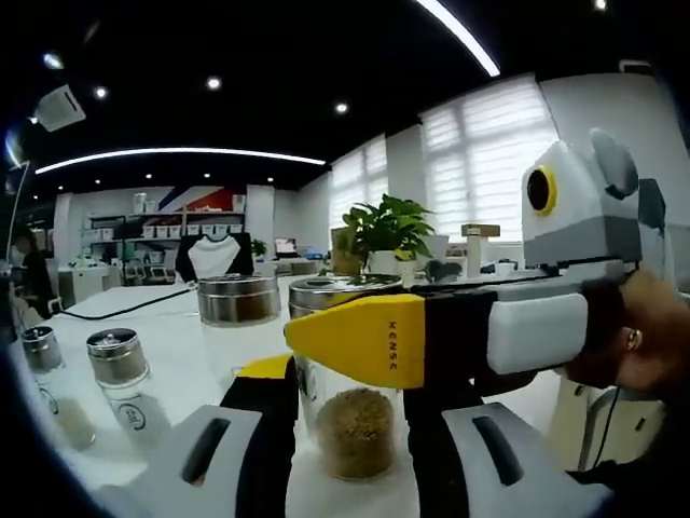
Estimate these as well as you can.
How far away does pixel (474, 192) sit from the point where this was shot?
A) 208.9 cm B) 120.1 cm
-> A) 208.9 cm
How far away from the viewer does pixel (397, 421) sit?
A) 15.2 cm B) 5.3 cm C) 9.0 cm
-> C) 9.0 cm
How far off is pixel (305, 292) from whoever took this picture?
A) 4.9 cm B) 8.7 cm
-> B) 8.7 cm
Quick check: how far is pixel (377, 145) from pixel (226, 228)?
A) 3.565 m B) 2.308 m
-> A) 3.565 m
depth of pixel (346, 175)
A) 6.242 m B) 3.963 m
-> B) 3.963 m
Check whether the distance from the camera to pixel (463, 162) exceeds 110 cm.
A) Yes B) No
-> A) Yes
